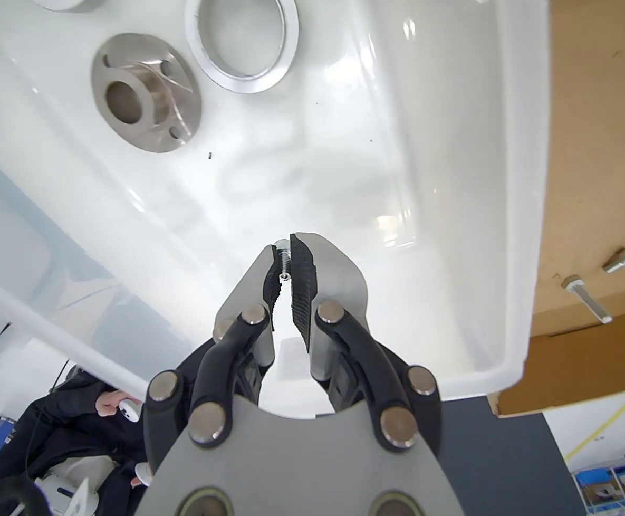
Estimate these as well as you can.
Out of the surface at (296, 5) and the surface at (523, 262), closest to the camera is the surface at (523, 262).
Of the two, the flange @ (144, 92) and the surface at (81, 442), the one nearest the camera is the flange @ (144, 92).
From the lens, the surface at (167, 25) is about 11 cm away.
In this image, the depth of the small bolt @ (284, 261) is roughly 12 cm.
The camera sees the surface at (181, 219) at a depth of 18 cm.
